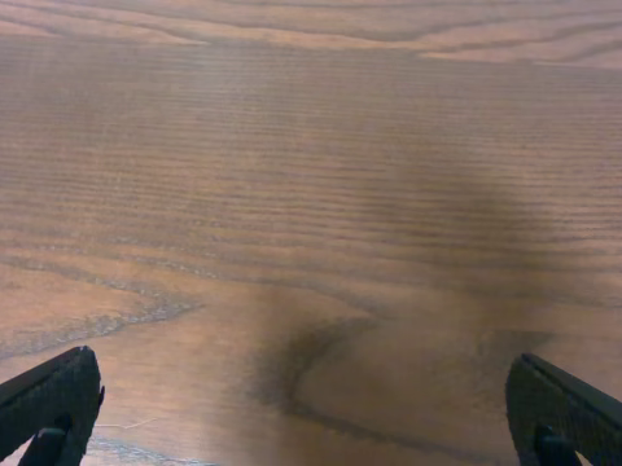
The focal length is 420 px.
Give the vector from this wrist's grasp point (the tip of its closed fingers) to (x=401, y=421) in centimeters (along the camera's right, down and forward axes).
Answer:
(3.9, 4.2, 7.6)

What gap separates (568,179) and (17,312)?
0.936ft

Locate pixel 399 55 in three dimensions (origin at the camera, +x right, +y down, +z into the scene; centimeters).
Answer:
(5.8, -11.7, 27.5)

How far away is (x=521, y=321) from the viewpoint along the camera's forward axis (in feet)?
0.63

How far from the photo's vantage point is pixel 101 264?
200mm

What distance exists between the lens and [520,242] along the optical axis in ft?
0.69

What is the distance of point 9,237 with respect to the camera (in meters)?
0.20

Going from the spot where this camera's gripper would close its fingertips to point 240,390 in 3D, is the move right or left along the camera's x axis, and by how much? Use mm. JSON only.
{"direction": "left", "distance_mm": 27}

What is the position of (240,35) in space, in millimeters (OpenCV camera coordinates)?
(-48, -133, 281)

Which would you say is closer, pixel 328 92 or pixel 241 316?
pixel 241 316

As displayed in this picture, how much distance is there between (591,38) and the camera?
0.29 meters

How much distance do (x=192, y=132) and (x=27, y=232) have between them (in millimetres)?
100

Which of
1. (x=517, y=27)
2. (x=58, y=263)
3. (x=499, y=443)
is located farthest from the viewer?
(x=517, y=27)

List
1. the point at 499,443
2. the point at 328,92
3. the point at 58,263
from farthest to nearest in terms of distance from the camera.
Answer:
1. the point at 328,92
2. the point at 58,263
3. the point at 499,443

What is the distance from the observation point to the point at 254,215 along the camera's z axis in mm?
215

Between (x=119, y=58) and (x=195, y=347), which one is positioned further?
(x=119, y=58)

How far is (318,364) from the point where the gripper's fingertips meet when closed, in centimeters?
8.9

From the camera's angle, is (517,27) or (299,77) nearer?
(299,77)

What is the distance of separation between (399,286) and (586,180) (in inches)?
4.90

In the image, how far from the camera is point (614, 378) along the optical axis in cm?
18.1

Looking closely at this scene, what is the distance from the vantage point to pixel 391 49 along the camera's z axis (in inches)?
10.94

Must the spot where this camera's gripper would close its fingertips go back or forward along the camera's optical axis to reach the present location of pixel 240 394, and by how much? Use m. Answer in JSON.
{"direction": "forward", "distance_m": 0.079}

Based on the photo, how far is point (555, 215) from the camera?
22.0cm

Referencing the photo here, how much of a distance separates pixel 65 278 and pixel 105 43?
17.0 centimetres

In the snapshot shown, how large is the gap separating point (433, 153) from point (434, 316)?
95mm

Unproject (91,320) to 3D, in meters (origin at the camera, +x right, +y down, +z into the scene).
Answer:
(-0.099, 0.040, 0.187)

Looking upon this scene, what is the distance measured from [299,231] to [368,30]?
0.16m
